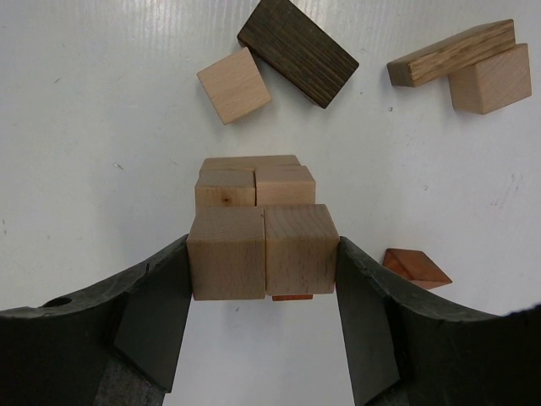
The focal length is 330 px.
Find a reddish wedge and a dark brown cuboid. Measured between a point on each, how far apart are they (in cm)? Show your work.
Reddish wedge: at (416, 266), depth: about 23.2 cm
Dark brown cuboid: at (297, 51), depth: about 17.1 cm
Gap across the image: about 15.1 cm
Depth gap = 23.2 - 17.1 = 6.1 cm
Total distance = sqrt(gap across the image^2 + depth gap^2) = sqrt(15.1^2 + 6.1^2) = 16.3 cm
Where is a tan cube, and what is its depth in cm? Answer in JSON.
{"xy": [490, 80], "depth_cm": 18.5}
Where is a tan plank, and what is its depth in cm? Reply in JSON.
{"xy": [452, 52], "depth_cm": 17.8}
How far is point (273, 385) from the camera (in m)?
0.29
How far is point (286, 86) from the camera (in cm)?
20.4
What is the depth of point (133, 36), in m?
0.19
